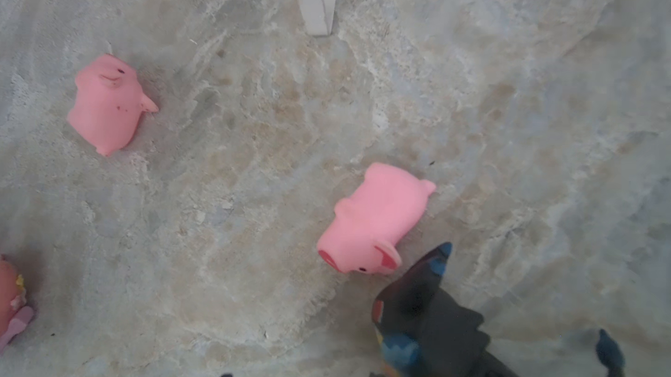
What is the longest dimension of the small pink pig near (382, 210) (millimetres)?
Probably 41 millimetres.

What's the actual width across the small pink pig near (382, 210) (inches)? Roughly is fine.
1 inch or so.

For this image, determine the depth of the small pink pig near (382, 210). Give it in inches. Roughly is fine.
5 inches.

